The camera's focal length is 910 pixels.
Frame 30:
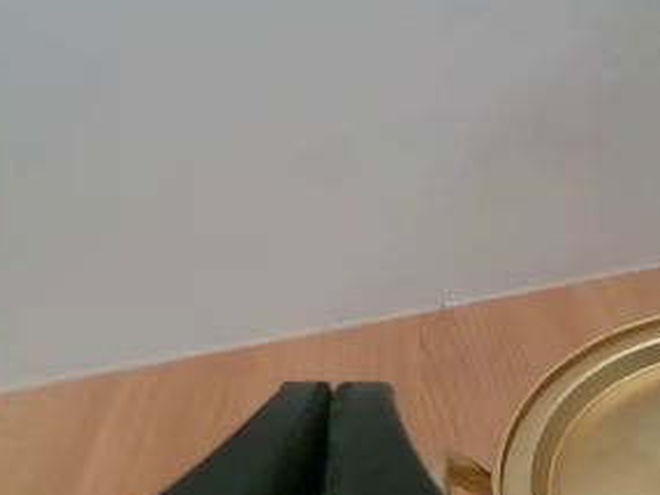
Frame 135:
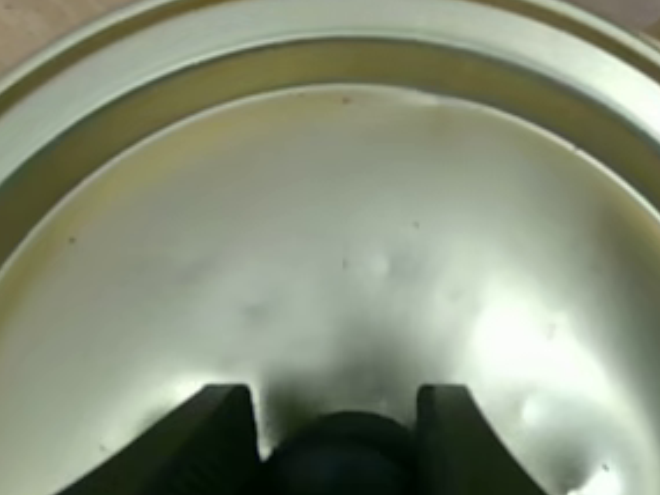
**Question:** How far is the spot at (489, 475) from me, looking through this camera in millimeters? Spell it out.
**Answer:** Ninety-one millimetres.

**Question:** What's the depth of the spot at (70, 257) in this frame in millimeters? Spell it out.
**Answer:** One hundred fifty-six millimetres.

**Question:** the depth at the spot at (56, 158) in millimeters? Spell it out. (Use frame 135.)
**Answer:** One hundred fifty-one millimetres.

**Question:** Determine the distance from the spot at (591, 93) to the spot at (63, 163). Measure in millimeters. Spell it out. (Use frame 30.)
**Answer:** Two hundred eighty-two millimetres.

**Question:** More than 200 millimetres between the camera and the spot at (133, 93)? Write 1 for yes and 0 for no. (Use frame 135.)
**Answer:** 0

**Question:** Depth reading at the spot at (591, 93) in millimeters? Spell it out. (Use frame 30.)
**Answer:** Four hundred fifty-nine millimetres.

